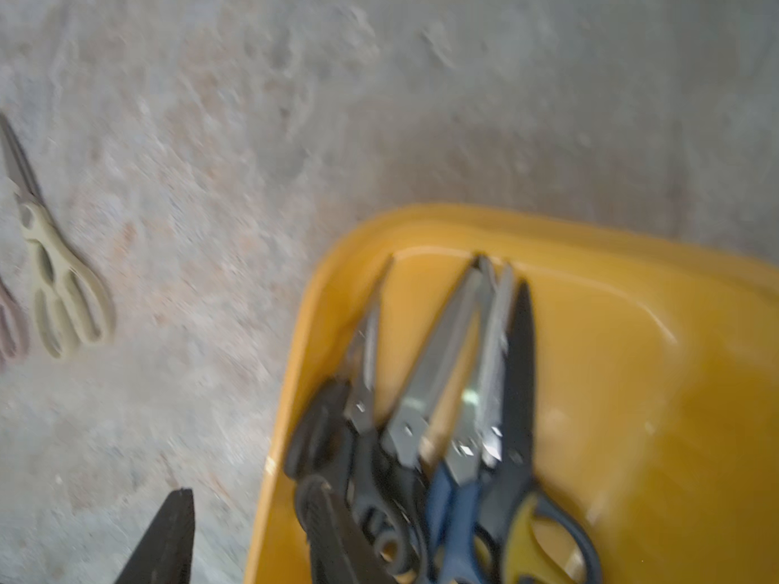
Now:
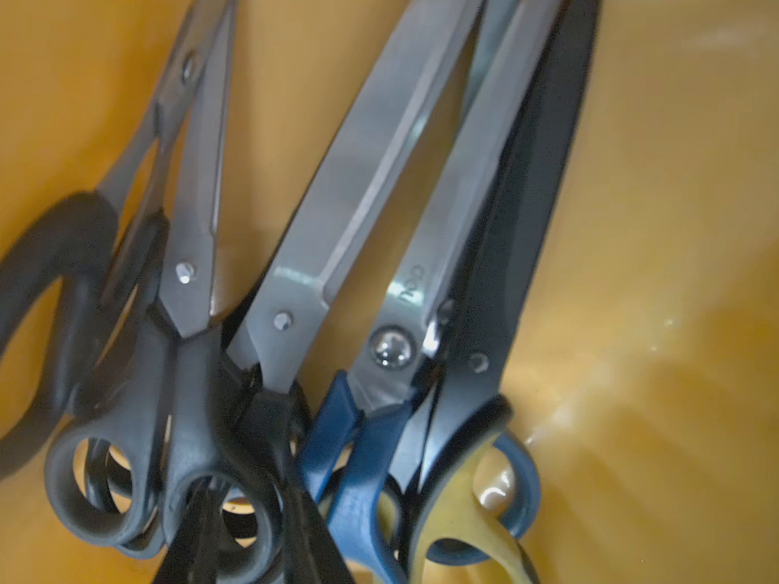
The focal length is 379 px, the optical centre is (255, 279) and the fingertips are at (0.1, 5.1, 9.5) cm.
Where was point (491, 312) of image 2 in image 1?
[517, 432]
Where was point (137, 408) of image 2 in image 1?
[344, 466]
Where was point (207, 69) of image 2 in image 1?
[367, 331]
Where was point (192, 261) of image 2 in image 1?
[365, 400]
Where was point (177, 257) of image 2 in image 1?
[359, 398]
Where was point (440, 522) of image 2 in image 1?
[515, 559]
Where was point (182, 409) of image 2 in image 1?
[363, 468]
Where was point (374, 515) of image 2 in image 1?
[471, 548]
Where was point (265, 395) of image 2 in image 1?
[400, 468]
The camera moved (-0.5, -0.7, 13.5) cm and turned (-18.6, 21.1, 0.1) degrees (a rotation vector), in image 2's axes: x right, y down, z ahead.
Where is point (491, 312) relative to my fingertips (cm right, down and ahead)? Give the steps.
Same point in image 1: (517, 432)
Lens distortion: small
Without the rotation = (517, 432) rotated by (18.6, -21.1, -0.1) degrees = (336, 288)
Disparity in x = 336 - 491 = -155 px
Pixels from centre = 336 - 255 = 81 px
Depth = (focal length × move right - pixels from centre × move ahead) / disparity = (379 × (-0.5) - 81 × 13.5) / (-155) = (-189.5 - 1093.5) / (-155) = -1283 / (-155) = 8.3 cm
Right of the camera = (x - centre x) × depth / focal length = (491 - 255) × 8.3 / 379 = 5.2 cm
Down from the camera = (y - centre y) × depth / focal length = (312 - 279) × 8.3 / 379 = 0.7 cm
Offset = (right, down, depth) - fingertips = (5.2, 0.7, 8.3) - (0.1, 5.1, 9.5) = (5.1, -4.4, -1.2) cm
Between the fingers? no
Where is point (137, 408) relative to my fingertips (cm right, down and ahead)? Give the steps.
Same point in image 1: (344, 466)
Lens distortion: small, but non-square pixels can throw off triangulation
Depth ≈ 9.1 cm
Right of the camera ≈ -2.8 cm
Down from the camera ≈ 2.9 cm
Offset = (right, down, depth) - fingertips = (-2.8, 2.9, 9.1) - (0.1, 5.1, 9.5) = (-2.9, -2.2, -0.4) cm
Between the fingers? no
